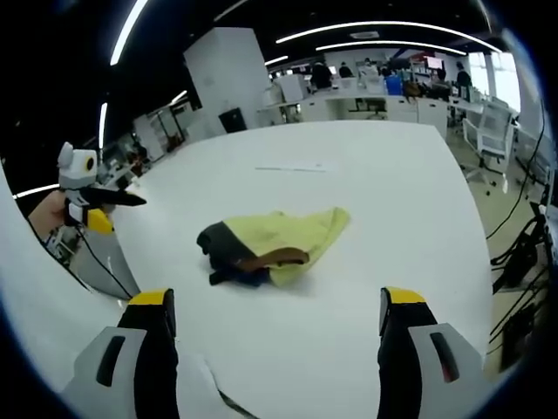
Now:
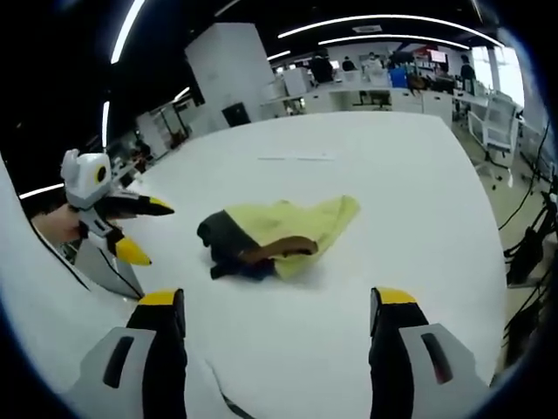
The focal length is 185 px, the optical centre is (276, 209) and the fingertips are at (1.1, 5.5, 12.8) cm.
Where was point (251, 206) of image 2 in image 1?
[248, 217]
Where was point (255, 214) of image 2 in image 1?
[251, 225]
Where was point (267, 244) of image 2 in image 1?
[263, 254]
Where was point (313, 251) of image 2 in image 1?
[305, 261]
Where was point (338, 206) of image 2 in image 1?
[330, 218]
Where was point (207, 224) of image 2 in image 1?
[206, 234]
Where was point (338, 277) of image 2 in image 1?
[329, 284]
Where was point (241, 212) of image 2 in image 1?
[239, 224]
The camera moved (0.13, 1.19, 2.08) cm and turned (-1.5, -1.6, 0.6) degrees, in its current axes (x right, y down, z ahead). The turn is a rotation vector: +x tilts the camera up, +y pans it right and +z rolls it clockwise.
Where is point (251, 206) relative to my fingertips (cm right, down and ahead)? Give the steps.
Match in image 1: (248, 217)
Lens distortion: small
Without the rotation = (248, 217) rotated by (1.5, 1.6, -0.6) degrees = (253, 212)
Disparity in y = 212 − 206 = 6 px, too small to triangulate
Depth by eye ≈ 31.5 cm
Right of the camera = (x − centre x) × depth / focal length = (251 − 276) × 31.5 / 185 = -4.3 cm
Down from the camera = (y − centre y) × depth / focal length = (206 − 209) × 31.5 / 185 = -0.5 cm
Offset = (right, down, depth) − fingertips = (-4.3, -0.5, 31.5) − (1.1, 5.5, 12.8) = (-5.4, -6.0, 18.7) cm
If I closed now, would that point be between the fingertips? no
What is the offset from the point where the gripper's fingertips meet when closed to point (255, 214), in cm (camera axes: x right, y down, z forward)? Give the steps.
Match in image 1: (251, 225)
Lens distortion: small
Without the rotation = (251, 225) rotated by (1.5, 1.6, -0.6) degrees = (256, 220)
Disparity in y = 220 − 214 = 6 px, too small to triangulate
Depth by eye ≈ 29.7 cm
Right of the camera = (x − centre x) × depth / focal length = (255 − 276) × 29.7 / 185 = -3.4 cm
Down from the camera = (y − centre y) × depth / focal length = (214 − 209) × 29.7 / 185 = 0.8 cm
Offset = (right, down, depth) − fingertips = (-3.4, 0.8, 29.7) − (1.1, 5.5, 12.8) = (-4.5, -4.7, 16.9) cm
If I closed now, would that point be between the fingertips? no
